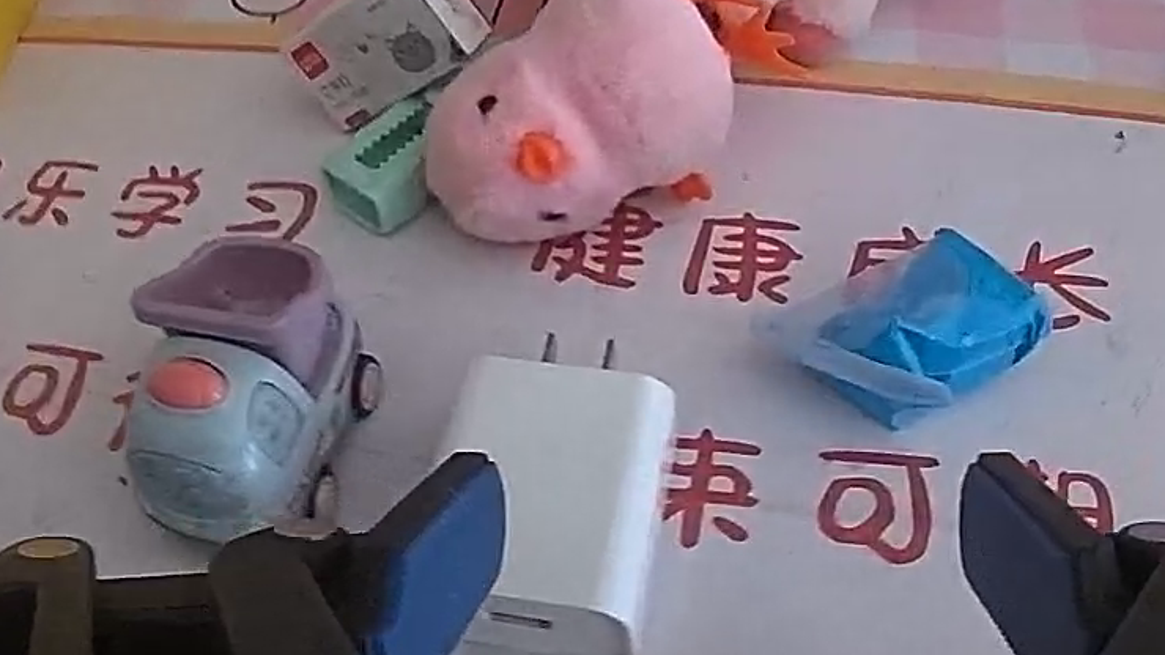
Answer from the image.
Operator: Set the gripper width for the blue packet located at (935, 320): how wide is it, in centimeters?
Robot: 4.7 cm or so.
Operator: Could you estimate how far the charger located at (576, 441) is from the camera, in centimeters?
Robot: The depth is 21.1 cm.
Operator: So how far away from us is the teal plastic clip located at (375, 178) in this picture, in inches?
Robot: Maybe 10.9 in.
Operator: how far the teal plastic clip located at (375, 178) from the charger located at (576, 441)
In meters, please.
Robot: Somewhere around 0.099 m.
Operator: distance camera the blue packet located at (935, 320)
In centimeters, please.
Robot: Roughly 23.3 cm.
